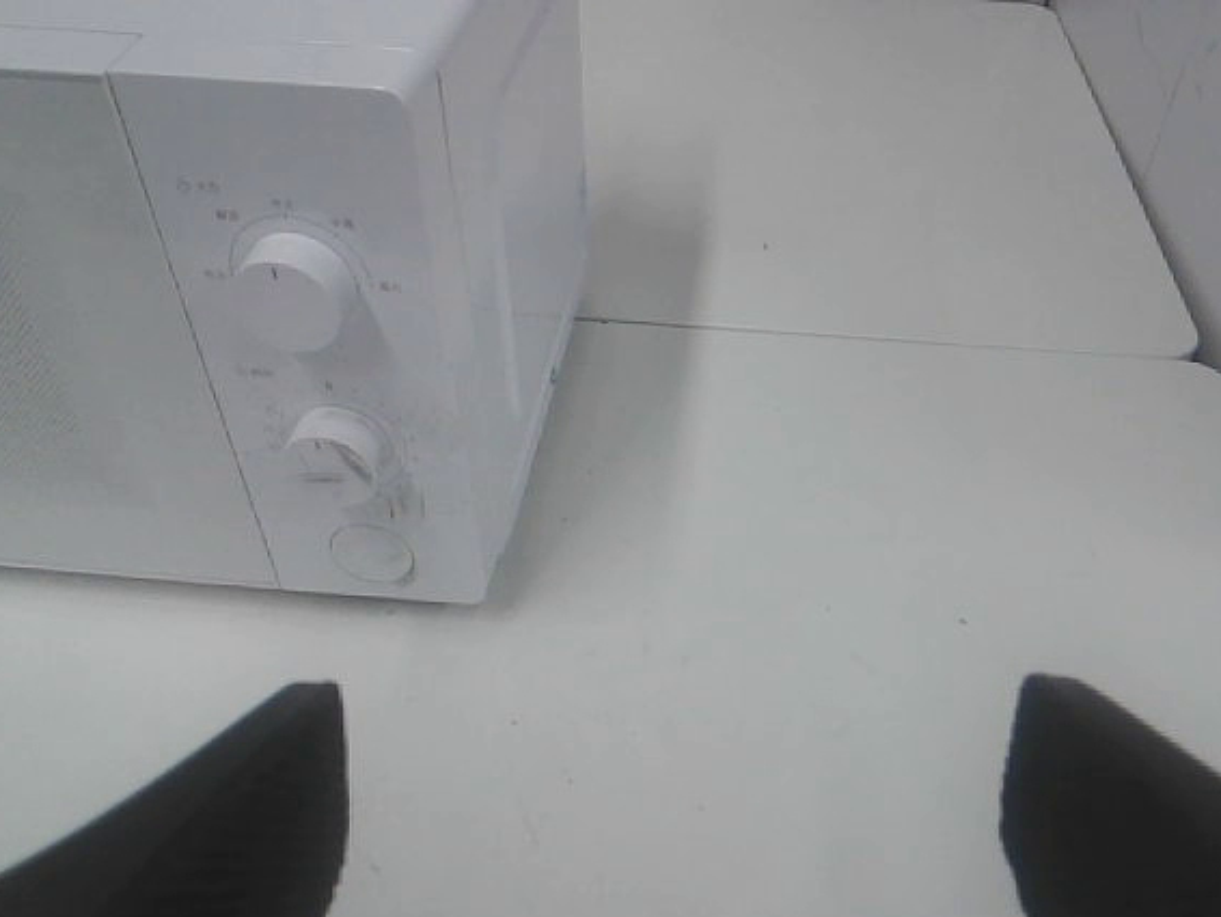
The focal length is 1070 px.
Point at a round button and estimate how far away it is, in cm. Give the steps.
Position in the image: (367, 551)
Edges: (330, 545), (412, 562)
Apparent size = √((412 - 330)² + (562 - 545)²) = 84 px
Physical size ≈ 3.5 cm
Depth = focal length · physical size / apparent size = 1070 · 3.5 / 84 = 44.6 cm
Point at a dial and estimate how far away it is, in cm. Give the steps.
Position in the image: (344, 452)
Edges: (298, 422), (388, 484)
Apparent size = √((388 - 298)² + (484 - 422)²) = 109 px
Physical size ≈ 4.0 cm
Depth = focal length · physical size / apparent size = 1070 · 4.0 / 109 = 39.3 cm
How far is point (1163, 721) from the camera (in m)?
0.47
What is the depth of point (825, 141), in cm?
84.6
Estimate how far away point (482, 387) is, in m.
0.43
